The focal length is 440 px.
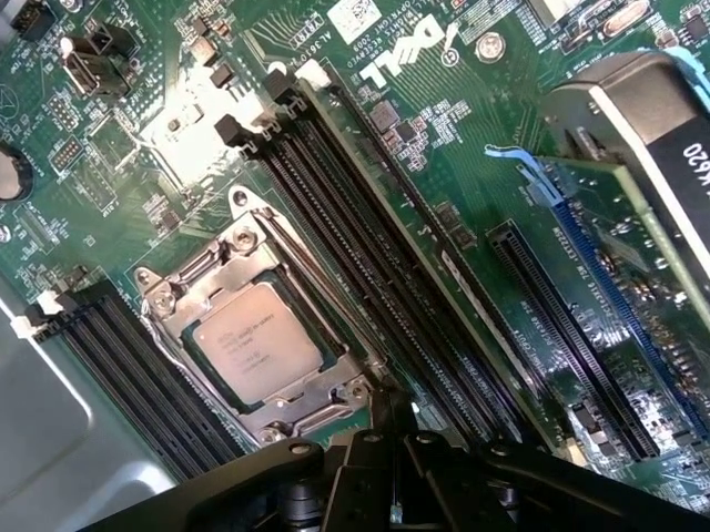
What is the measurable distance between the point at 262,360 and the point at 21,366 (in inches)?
4.30

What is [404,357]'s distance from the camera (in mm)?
158

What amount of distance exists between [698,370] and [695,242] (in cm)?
4.4

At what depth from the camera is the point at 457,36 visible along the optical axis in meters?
0.13

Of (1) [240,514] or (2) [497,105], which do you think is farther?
(2) [497,105]

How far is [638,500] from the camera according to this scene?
0.258 ft

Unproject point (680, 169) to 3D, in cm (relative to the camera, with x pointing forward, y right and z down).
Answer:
(6.4, 4.8, -1.5)

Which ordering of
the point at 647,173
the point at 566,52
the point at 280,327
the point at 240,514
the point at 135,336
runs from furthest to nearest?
the point at 135,336 > the point at 280,327 > the point at 566,52 > the point at 240,514 > the point at 647,173

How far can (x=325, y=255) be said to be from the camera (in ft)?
0.51

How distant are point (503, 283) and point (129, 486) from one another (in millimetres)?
186

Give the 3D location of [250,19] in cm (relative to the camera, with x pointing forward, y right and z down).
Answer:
(13.9, -3.4, -8.1)

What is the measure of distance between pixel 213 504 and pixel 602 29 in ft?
0.49

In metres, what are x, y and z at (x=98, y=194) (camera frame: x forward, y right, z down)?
(0.172, -0.102, -0.030)

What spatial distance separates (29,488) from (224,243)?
12.1cm

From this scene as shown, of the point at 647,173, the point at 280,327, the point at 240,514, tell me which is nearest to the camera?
the point at 647,173

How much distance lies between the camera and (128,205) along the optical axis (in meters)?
0.17

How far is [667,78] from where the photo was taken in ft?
0.21

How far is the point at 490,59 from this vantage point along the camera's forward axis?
0.416 feet

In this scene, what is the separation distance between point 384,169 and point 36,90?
13.9cm

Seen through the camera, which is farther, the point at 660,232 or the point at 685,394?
the point at 685,394

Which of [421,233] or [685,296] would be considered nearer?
[685,296]

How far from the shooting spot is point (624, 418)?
0.467 feet

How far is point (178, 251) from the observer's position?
0.557 feet
